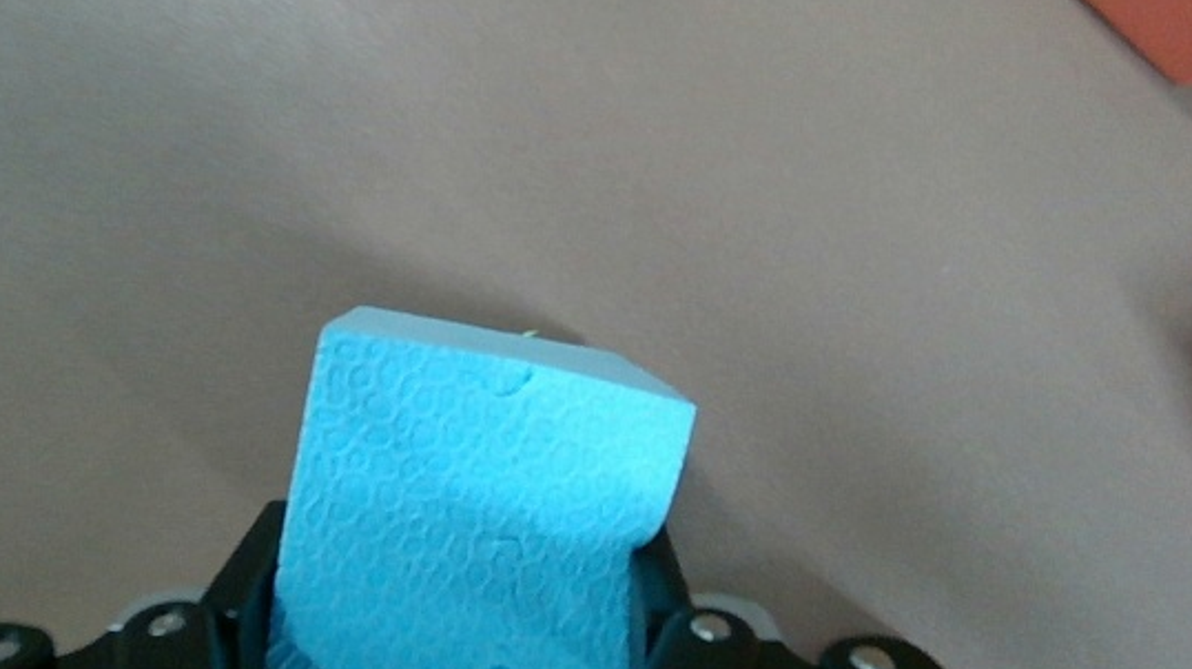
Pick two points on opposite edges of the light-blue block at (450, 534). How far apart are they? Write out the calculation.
Physical size ≈ 5.3 cm
Edges: (288, 504), (627, 567)
Apparent size = √((627 − 288)² + (567 − 504)²) = 345 px
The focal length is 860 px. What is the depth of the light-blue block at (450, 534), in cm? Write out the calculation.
Distance = focal length × physical size ÷ apparent size = 860 × 5.3 ÷ 345 = 13.2 cm
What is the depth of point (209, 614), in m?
0.116
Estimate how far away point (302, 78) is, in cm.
20.5
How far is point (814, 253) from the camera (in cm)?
21.1
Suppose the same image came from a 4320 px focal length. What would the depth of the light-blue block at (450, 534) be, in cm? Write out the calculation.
Distance = focal length × physical size ÷ apparent size = 4320 × 5.3 ÷ 345 = 66.4 cm
